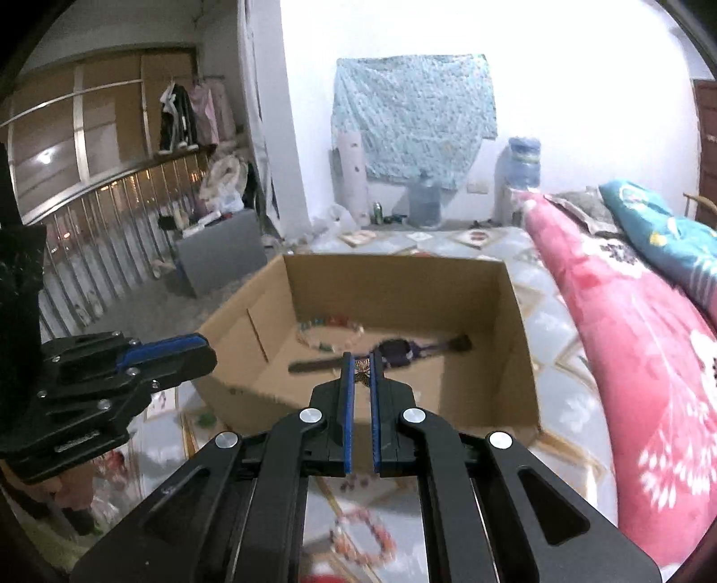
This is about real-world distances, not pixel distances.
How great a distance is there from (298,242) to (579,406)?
2.027 meters

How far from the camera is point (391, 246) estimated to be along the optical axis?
2.146 ft

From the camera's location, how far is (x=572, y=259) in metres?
0.430

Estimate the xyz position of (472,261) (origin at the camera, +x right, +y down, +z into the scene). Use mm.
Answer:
(121, -39, 298)

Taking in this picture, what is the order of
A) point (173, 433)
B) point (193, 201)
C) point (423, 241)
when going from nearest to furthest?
point (173, 433) → point (423, 241) → point (193, 201)

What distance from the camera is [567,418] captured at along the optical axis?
0.202 metres

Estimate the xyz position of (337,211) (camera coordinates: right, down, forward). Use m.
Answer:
(-0.229, -0.656, 2.088)

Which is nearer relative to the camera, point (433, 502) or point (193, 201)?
point (433, 502)

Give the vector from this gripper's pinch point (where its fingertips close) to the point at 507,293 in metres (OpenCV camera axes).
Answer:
(0.143, -0.038, 0.126)

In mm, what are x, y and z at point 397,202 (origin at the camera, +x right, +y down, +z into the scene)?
(263, -787, 2245)

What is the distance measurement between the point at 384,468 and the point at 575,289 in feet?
1.545

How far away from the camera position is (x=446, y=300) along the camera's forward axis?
333 millimetres

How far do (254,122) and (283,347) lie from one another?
6.458 feet

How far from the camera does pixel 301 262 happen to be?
37.2cm

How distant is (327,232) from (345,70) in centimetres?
143.4

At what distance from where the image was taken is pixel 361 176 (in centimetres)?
208.6

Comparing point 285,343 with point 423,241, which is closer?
point 285,343

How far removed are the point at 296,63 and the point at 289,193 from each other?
1045 mm

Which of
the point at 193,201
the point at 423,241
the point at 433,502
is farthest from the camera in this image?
the point at 193,201

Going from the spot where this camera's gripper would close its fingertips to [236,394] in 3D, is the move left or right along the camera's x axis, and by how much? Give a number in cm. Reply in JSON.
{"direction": "left", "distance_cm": 10.2}

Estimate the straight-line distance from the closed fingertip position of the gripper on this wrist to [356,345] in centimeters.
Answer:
23.8

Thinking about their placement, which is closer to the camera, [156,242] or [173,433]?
[173,433]

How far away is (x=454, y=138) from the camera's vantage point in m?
1.814

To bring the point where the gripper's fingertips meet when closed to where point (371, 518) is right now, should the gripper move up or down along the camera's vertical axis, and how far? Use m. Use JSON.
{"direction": "down", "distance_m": 0.152}

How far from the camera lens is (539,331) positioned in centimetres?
31.6

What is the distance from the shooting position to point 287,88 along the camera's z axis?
4.784ft

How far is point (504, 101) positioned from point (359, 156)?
1.257 m
